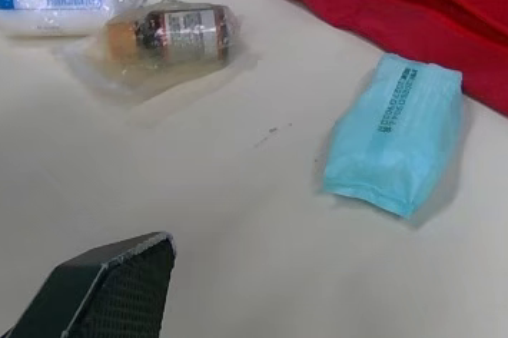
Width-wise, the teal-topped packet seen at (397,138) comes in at 50 millimeters.
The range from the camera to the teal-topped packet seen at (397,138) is 236 millimeters.
